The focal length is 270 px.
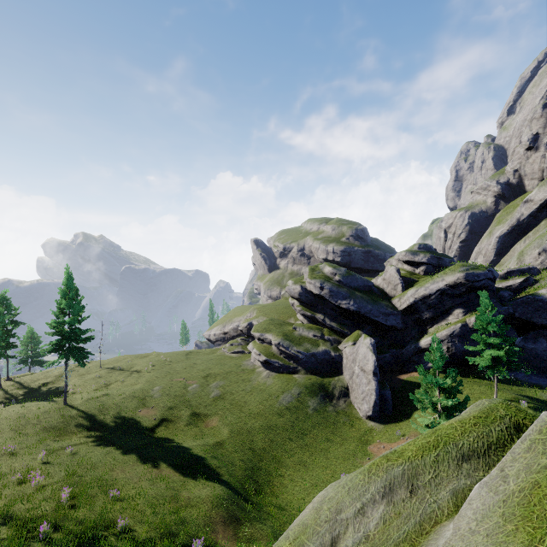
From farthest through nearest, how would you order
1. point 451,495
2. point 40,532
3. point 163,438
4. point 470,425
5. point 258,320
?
point 258,320, point 163,438, point 40,532, point 470,425, point 451,495

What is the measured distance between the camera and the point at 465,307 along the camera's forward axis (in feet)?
109

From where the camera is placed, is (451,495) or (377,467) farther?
(377,467)

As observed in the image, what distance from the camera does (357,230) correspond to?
6788 cm

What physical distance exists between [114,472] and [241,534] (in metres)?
10.9

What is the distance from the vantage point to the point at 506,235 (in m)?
57.5

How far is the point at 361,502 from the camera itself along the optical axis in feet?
12.1

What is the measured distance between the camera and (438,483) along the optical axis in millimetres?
3441

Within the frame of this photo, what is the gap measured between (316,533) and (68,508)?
21.0 meters

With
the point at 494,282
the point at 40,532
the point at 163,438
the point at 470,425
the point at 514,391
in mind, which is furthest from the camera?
the point at 494,282

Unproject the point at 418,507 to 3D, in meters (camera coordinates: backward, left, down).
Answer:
(-3.36, -1.78, 2.87)

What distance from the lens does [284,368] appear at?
38531mm

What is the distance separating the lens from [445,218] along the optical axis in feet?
233

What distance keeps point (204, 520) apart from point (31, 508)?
9.82 metres

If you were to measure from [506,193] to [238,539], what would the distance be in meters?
83.5

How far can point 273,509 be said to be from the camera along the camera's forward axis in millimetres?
20156

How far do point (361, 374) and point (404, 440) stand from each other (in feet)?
25.8

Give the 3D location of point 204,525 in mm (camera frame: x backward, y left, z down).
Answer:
(-16766, 4218, 15430)

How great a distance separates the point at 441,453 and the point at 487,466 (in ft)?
1.62

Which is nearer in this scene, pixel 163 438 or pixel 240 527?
pixel 240 527

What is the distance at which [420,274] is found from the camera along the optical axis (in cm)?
4362

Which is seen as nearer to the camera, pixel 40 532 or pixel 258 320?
pixel 40 532

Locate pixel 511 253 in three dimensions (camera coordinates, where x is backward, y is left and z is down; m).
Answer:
(-55.97, -48.71, -4.11)
